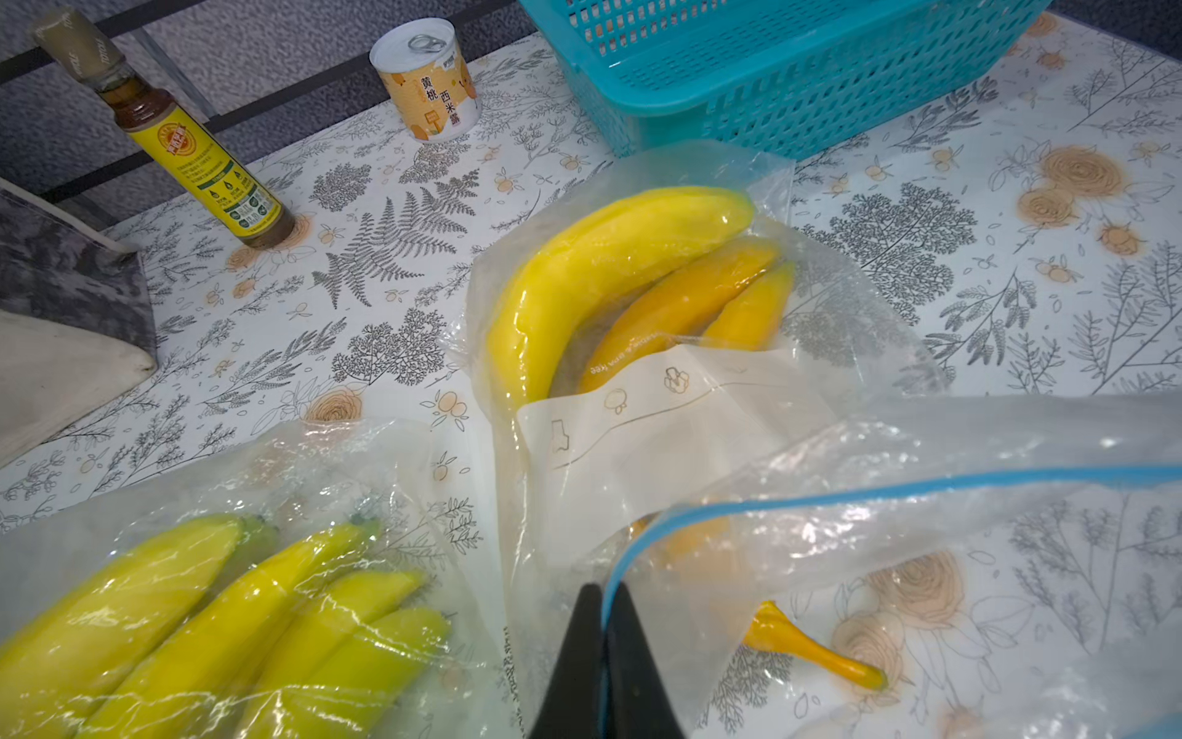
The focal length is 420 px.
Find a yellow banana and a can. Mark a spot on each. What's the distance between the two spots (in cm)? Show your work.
Yellow banana: pixel (687, 298), depth ≈ 19.9 cm
Can: pixel (416, 57), depth ≈ 34.1 cm
Gap across the image ≈ 28.3 cm
Depth gap = 34.1 − 19.9 = 14.2 cm
Total distance = √(gap across the image² + depth gap²) = √(28.3² + 14.2²) = 31.7 cm
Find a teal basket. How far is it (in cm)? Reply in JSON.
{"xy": [773, 75], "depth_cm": 21.5}
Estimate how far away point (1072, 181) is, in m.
0.266
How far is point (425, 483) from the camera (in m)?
0.238
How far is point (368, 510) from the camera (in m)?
0.235
